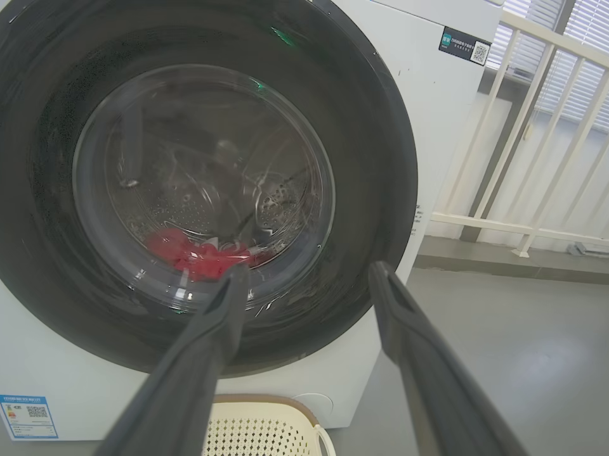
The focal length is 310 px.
lens-to-pixel (310, 119) distance	0.34 m
depth reading for pixel (445, 232)	1.74 m
direct distance pixel (310, 119)–pixel (602, 171)	2.07 m
nearer the camera, pixel (233, 125) or pixel (540, 237)	Pixel (233, 125)
pixel (478, 292) depth from viewpoint	1.34 m
less depth (pixel (602, 171) vs pixel (280, 268))	Pixel (280, 268)
true distance pixel (233, 125) to pixel (280, 268)	0.21 m
pixel (445, 232) ↔ pixel (540, 237) distance	0.58 m
